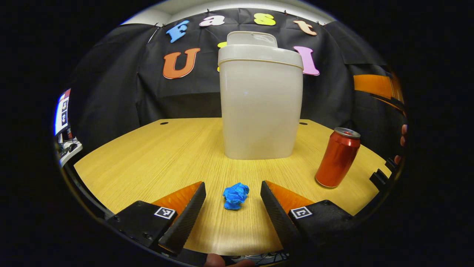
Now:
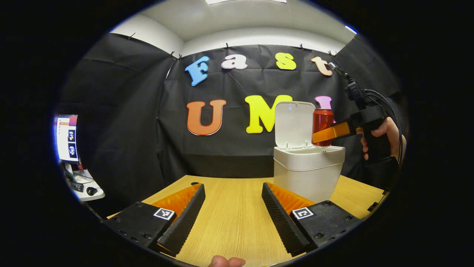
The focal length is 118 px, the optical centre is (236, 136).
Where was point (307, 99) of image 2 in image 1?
[285, 47]
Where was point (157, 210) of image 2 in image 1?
on the gripper
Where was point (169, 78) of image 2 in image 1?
[150, 41]
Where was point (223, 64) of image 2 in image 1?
[201, 23]
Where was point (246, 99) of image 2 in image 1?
[219, 45]
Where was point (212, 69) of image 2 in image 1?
[190, 28]
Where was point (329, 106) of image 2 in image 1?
[309, 56]
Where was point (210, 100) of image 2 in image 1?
[185, 50]
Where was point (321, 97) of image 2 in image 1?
[301, 47]
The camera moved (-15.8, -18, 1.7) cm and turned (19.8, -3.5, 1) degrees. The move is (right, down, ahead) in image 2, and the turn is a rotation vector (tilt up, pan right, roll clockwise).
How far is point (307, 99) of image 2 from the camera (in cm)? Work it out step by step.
Match in image 1: (285, 47)
Lens distortion: too large to triangulate
Depth by eye ≈ 71.8 cm
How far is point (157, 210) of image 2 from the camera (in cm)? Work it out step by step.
Match in image 1: it moves with the camera, so can't triangulate
Depth by eye ≈ 6.1 cm
